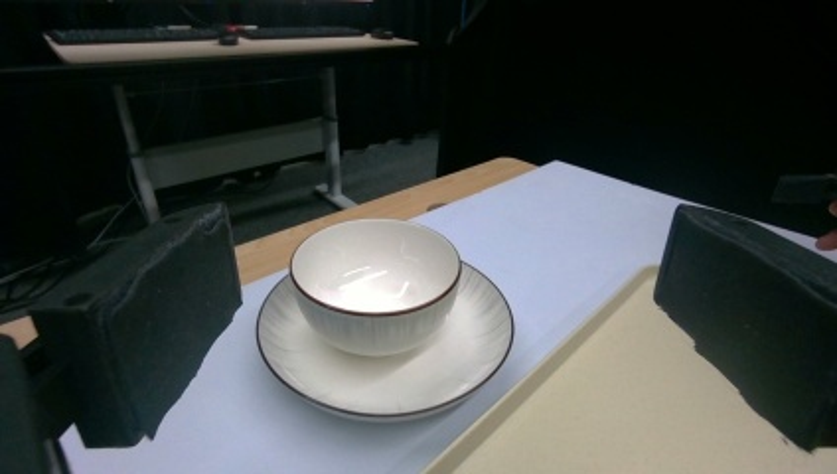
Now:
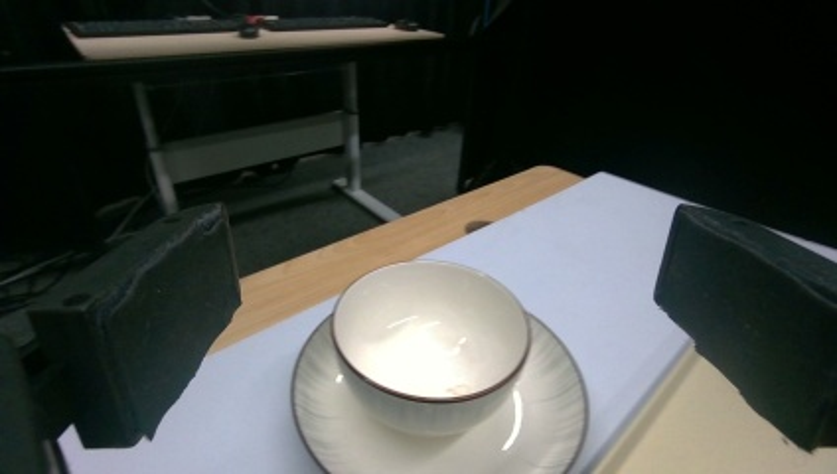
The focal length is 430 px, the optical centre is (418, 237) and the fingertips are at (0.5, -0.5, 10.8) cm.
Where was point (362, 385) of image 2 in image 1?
[312, 307]
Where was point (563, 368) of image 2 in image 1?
[497, 308]
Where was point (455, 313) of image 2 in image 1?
[400, 261]
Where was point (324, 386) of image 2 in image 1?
[288, 327]
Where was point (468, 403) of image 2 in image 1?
[402, 317]
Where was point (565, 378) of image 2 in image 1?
[498, 316]
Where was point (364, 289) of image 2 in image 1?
[318, 242]
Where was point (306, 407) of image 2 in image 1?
[271, 341]
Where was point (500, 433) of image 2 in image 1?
[441, 361]
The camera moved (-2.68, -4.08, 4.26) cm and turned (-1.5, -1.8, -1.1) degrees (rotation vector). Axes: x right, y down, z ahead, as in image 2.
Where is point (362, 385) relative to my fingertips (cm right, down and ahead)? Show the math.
Match in image 1: (312, 307)
Lens distortion: small
With the camera's turn undone = (312, 307) rotated by (1.5, 1.8, 1.1) degrees = (325, 293)
Disparity in y = 293 − 385 = -92 px
Pixels from centre = 293 − 237 = 56 px
Depth = (focal length × move down − pixels from centre × move ahead) ÷ disparity = (430 × (-4.08) − 56 × 4.26) ÷ (-92) = (-1754.4 − 238.56) ÷ (-92) = -1992.96 ÷ (-92) = 21.7 cm
Right of the camera = (x − centre x) × depth ÷ focal length = (362 − 418) × 21.7 ÷ 430 = -2.8 cm
Down from the camera = (y − centre y) × depth ÷ focal length = (385 − 237) × 21.7 ÷ 430 = 7.5 cm
From the fingertips = (right, down, depth) − fingertips = (-2.8, 7.5, 21.7) − (0.5, -0.5, 10.8) = (-3.3, 8.0, 10.9) cm
Is that point where the fingertips would close? no
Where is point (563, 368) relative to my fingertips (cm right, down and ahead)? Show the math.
Match in image 1: (497, 308)
Lens distortion: small
With the camera's turn undone = (497, 308) rotated by (1.5, 1.8, 1.1) degrees = (509, 299)
Disparity in y = 299 − 368 = -69 px
Pixels from centre = 299 − 237 = 62 px
Depth = (focal length × move down − pixels from centre × move ahead) ÷ disparity = (430 × (-4.08) − 62 × 4.26) ÷ (-69) = (-1754.4 − 264.12) ÷ (-69) = -2018.52 ÷ (-69) = 29.3 cm
Right of the camera = (x − centre x) × depth ÷ focal length = (563 − 418) × 29.3 ÷ 430 = 9.9 cm
Down from the camera = (y − centre y) × depth ÷ focal length = (368 − 237) × 29.3 ÷ 430 = 8.9 cm
From the fingertips = (right, down, depth) − fingertips = (9.9, 8.9, 29.3) − (0.5, -0.5, 10.8) = (9.4, 9.4, 18.5) cm
Is that point where the fingertips would close? no
